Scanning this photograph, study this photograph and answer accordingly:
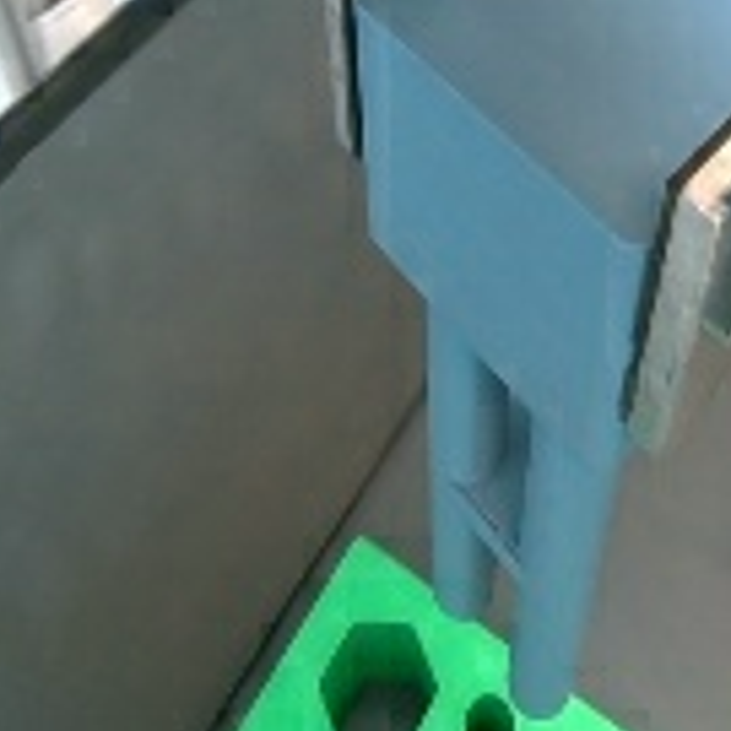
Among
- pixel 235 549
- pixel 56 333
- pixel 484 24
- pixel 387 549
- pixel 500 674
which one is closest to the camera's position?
pixel 484 24

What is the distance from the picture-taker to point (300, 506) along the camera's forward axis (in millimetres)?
466

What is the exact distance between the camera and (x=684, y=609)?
1.420 feet

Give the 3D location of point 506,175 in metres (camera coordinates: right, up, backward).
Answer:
(0.023, 0.023, -0.139)

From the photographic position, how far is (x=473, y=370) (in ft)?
0.634

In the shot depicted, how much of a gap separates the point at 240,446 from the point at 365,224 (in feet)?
0.408

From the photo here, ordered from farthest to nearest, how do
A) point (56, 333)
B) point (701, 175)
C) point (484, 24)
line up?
point (56, 333), point (484, 24), point (701, 175)

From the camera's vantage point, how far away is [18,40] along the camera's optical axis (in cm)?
55.7

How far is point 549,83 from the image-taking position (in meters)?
0.142

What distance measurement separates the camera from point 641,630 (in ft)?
1.413

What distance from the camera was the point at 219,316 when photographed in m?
0.449

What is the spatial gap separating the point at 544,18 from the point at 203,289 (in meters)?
0.319

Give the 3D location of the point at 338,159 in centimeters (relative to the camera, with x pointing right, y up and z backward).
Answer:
(-1.4, 8.8, -49.5)

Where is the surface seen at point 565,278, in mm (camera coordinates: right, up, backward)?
(33, 11, -137)

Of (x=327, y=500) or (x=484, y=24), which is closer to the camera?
(x=484, y=24)

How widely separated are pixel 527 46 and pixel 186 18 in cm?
34.5

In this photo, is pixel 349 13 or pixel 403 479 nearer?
pixel 349 13

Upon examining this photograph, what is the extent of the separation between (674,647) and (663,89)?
1.108ft

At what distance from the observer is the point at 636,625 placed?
433 mm

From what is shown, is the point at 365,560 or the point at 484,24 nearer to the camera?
the point at 484,24

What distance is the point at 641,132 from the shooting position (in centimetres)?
13.5

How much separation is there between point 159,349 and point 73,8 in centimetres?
23.5

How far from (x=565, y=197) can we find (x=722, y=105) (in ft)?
0.102
